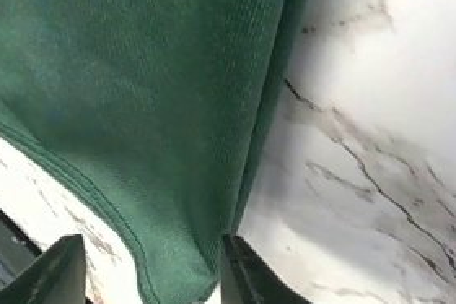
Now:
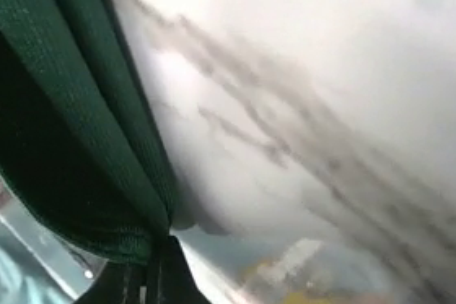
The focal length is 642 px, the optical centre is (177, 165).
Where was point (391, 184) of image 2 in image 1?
out of view
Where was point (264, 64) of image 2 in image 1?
[394, 142]
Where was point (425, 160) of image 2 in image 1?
out of view
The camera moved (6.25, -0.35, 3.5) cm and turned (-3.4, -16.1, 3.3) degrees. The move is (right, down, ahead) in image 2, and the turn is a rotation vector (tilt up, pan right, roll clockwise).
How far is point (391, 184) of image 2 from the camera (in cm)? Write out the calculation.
Same point in image 1: out of view, so can't triangulate
Estimated depth ≈ 6.6 cm
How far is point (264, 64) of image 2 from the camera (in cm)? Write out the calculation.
Same point in image 1: (394, 142)
Lens distortion: small
Corrected for the turn = (394, 142) rotated by (3.4, 16.1, -3.3) degrees = (621, 77)
Parallax in x = 621 - 264 = 357 px
Pixels from centre = 621 - 177 = 444 px
Depth = (focal length · move right - pixels from centre · move ahead) / parallax = (642 · 6.25 - 444 · 3.5) / 357 = (4012.5 - 1554) / 357 = 2458.5 / 357 = 6.9 cm
